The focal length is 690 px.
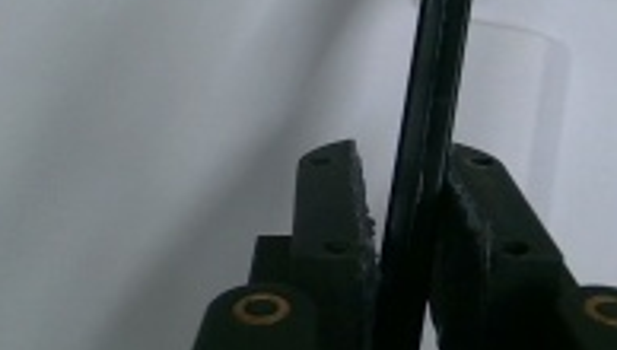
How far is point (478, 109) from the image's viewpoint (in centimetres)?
15.4

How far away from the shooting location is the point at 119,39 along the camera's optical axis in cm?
16.0

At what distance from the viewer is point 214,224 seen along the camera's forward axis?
0.155m

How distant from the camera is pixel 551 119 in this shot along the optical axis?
15.5 centimetres

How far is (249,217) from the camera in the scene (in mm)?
156

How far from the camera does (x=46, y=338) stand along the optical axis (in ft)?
0.500

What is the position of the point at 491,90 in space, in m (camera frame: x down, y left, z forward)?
(-0.019, -0.041, 0.154)

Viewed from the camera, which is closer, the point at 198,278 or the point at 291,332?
the point at 291,332

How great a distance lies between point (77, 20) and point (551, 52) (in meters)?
0.109

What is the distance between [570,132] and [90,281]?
4.42 inches

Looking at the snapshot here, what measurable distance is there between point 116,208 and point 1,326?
0.034 m

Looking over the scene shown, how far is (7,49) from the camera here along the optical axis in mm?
159

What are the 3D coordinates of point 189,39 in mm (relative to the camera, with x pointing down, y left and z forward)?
(-31, 27, 160)

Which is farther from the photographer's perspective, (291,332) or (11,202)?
(11,202)

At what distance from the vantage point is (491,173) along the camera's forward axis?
0.311 feet

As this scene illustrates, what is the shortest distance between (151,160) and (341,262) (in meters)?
0.090

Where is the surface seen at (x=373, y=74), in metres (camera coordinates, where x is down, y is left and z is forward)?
(-0.023, -0.015, 0.158)

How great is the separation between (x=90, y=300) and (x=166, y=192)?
2.9 cm

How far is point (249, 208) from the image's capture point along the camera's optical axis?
156 mm

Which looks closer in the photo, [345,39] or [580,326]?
[580,326]

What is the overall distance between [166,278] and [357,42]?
6.8 cm
